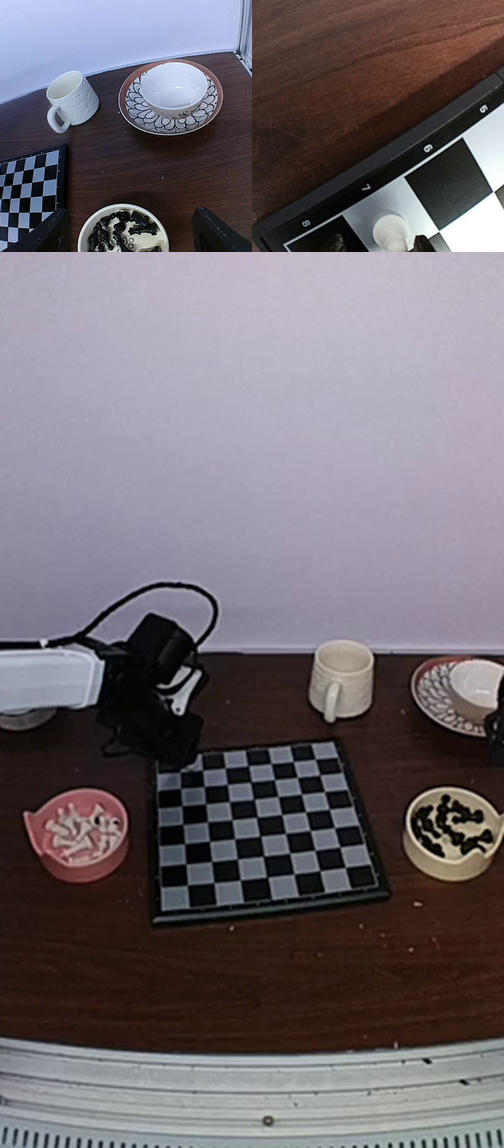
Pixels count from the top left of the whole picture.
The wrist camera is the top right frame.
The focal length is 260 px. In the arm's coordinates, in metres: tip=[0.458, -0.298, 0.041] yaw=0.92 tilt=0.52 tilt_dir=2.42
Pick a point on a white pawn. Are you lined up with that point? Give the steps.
White pawn: pixel (388, 234)
Going straight down, the gripper lands at: (378, 240)
Gap right in the picture: about 0.005 m
Gap up in the picture: about 0.002 m
Picture right, in the arm's axes = (cos(yaw), sin(yaw)) = (cos(0.92), sin(0.92)) = (0.606, 0.796)
Picture up, in the arm's axes = (-sin(yaw), cos(yaw)) = (-0.796, 0.606)
Move = gap right * picture right + gap up * picture up = 0.005 * (0.606, 0.796) + 0.002 * (-0.796, 0.606) = (0.001, 0.005) m
Target = tip + move = (0.458, -0.298) + (0.001, 0.005) = (0.459, -0.293) m
Length of the move = sqrt(0.001^2 + 0.005^2) = 0.005 m
Lined up (within 0.02 m)? 0.005 < 0.02, so yes
